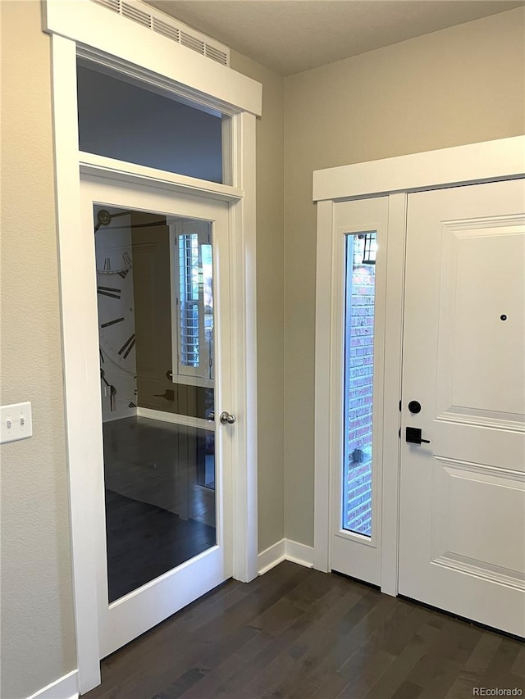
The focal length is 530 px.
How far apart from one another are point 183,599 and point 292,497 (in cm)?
85

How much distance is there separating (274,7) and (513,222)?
1363 millimetres

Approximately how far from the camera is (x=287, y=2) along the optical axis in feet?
7.11

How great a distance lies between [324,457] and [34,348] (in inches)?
66.9

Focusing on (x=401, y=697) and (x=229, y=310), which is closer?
(x=401, y=697)

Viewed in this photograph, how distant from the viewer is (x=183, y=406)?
267 cm

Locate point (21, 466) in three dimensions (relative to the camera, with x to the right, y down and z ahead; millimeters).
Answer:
(-847, 413, 1855)

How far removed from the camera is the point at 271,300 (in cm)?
298

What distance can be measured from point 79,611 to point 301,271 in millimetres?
1967

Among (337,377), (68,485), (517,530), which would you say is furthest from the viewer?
(337,377)

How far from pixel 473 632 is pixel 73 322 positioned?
2.26 meters

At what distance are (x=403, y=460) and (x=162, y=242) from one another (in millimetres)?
1614

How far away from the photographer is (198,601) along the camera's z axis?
2.70 metres

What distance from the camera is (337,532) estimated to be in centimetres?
295

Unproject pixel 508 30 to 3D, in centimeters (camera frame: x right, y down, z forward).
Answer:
(105, -136, 225)

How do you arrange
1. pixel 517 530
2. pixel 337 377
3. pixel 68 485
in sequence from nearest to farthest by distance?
1. pixel 68 485
2. pixel 517 530
3. pixel 337 377

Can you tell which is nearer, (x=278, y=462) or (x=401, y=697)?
(x=401, y=697)

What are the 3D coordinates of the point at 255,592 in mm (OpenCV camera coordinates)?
(-37, 1290, 2793)

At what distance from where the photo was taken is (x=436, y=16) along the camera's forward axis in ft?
7.52

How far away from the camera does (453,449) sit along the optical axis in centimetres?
253

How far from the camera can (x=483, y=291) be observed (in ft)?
7.82

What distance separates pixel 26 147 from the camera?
1.80 metres

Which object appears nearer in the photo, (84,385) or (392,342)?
(84,385)
